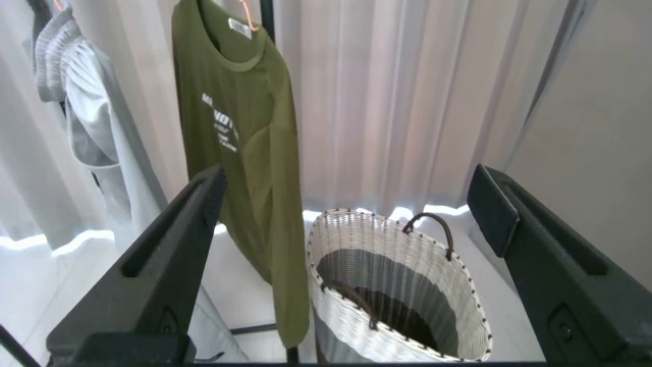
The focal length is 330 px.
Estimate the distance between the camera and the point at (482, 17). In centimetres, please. 123.2 cm
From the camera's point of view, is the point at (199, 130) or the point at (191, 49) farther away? the point at (199, 130)
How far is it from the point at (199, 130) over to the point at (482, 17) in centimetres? 112.3 cm
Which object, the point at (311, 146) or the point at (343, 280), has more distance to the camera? the point at (311, 146)
